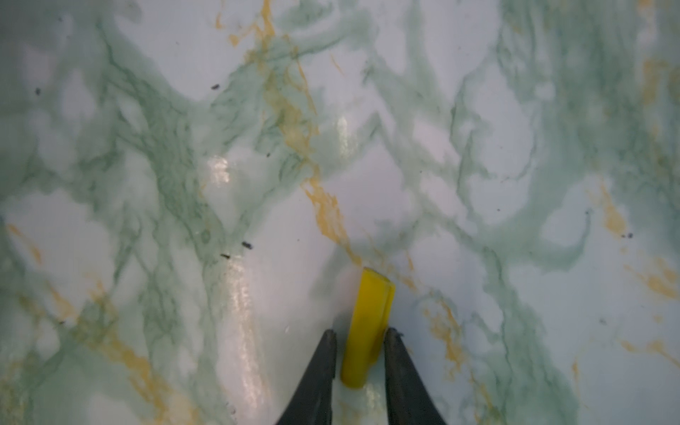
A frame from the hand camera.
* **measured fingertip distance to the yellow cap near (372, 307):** 1.7 centimeters
